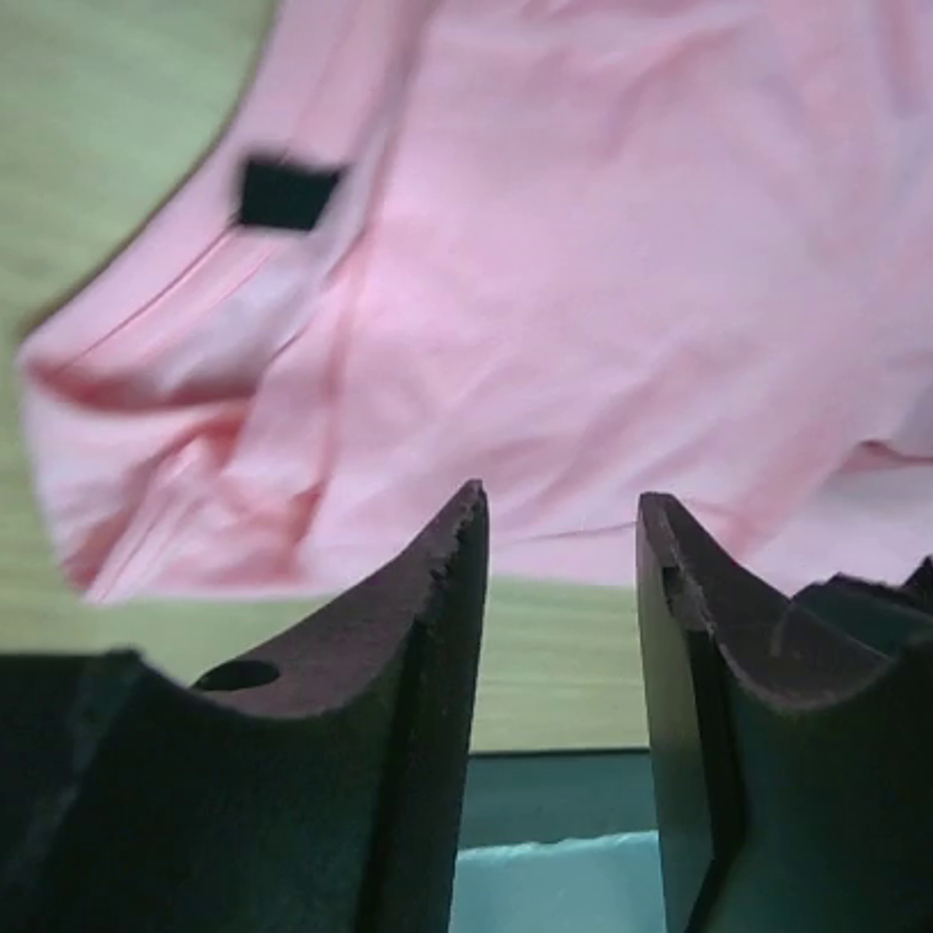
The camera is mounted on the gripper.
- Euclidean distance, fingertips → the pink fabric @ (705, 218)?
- 112 millimetres
